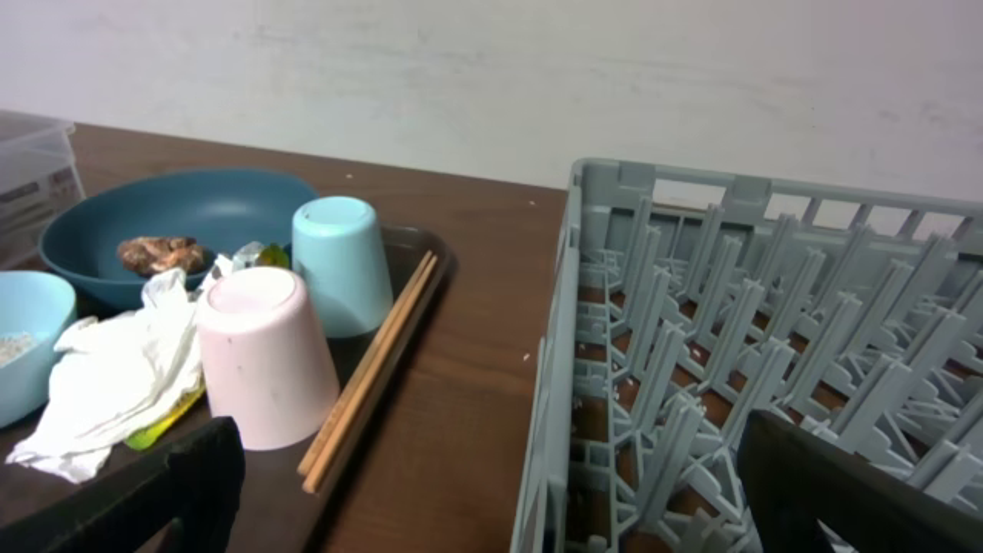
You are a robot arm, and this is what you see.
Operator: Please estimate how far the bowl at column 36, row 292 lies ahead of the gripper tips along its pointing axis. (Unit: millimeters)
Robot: 214 millimeters
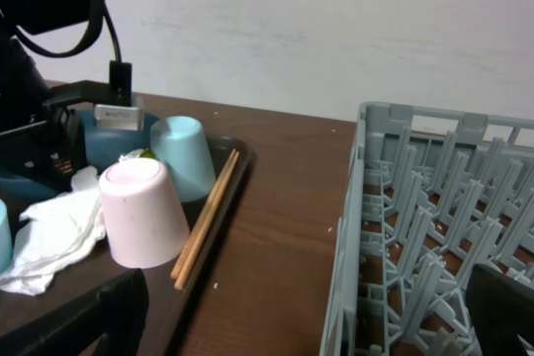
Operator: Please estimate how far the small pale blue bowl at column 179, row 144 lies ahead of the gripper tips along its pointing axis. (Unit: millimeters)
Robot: 254 millimeters
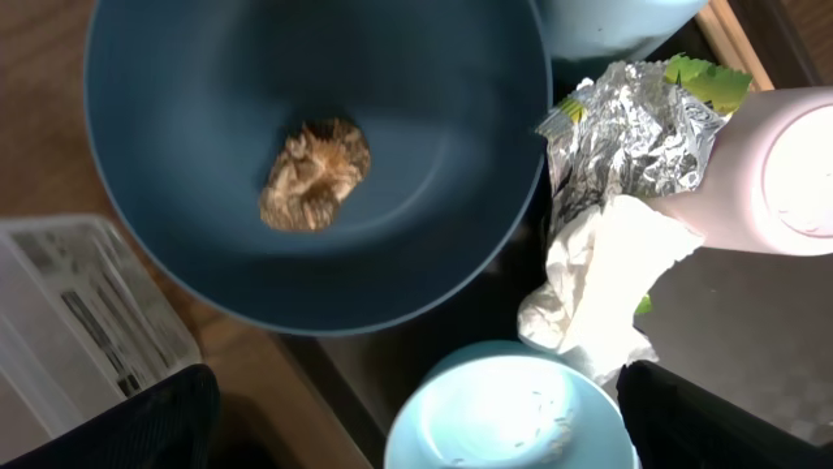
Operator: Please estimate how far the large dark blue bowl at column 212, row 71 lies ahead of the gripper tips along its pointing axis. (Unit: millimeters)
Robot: 156 millimeters
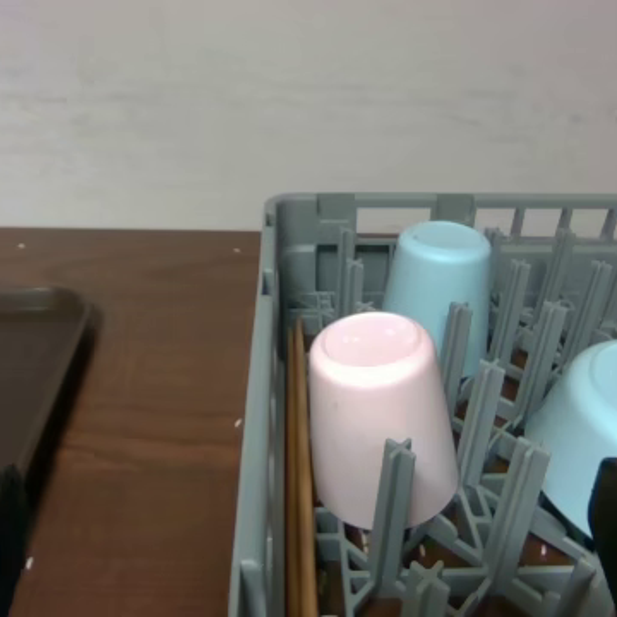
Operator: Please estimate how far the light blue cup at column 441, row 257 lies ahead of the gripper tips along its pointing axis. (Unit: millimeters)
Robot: 236 millimeters
